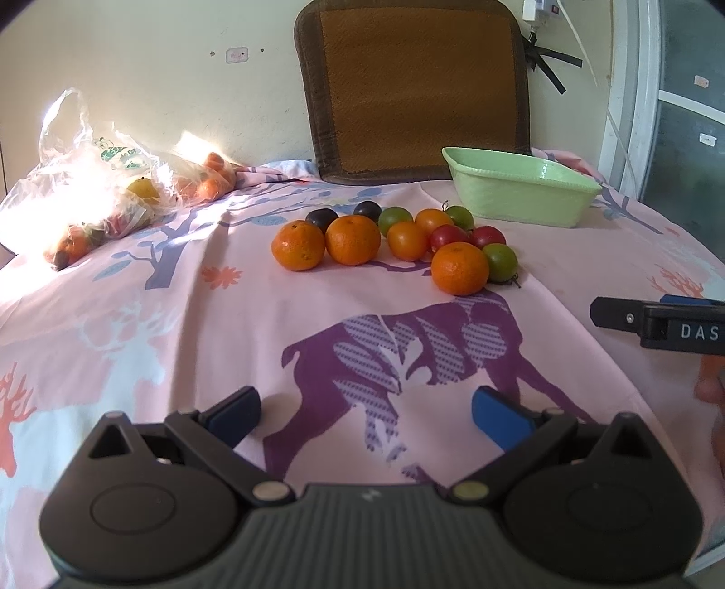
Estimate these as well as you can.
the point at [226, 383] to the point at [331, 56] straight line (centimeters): 47.2
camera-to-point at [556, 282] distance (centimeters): 22.7
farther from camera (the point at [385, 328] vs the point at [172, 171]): point at [172, 171]
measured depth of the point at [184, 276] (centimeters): 22.9
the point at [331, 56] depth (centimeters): 39.0
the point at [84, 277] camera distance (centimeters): 24.4
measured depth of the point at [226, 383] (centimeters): 15.6
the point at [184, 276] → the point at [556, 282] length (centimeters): 28.3
